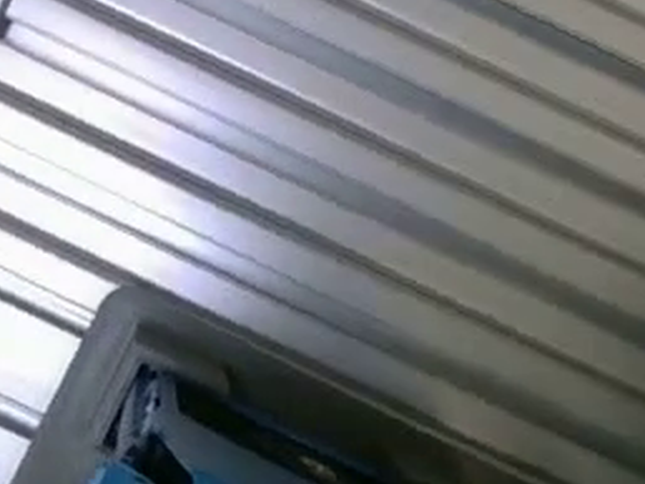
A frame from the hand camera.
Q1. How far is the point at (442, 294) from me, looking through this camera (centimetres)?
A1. about 35.0 cm

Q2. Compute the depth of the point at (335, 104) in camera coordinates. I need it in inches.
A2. about 13.5 in

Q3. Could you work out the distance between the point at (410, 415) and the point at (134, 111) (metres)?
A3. about 0.140 m

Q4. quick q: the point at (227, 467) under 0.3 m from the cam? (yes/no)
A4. yes

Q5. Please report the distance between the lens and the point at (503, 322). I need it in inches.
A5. about 13.9 in

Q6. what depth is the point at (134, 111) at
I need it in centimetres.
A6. about 33.4 cm

